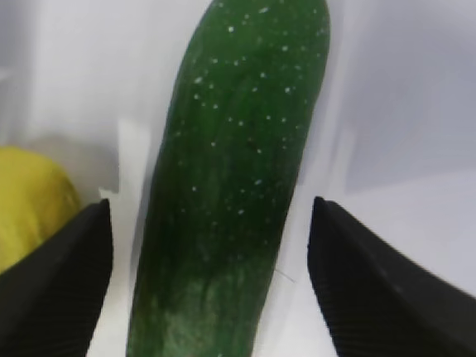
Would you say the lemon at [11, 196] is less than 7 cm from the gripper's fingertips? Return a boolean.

true

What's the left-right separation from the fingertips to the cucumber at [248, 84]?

right: 1.1 cm

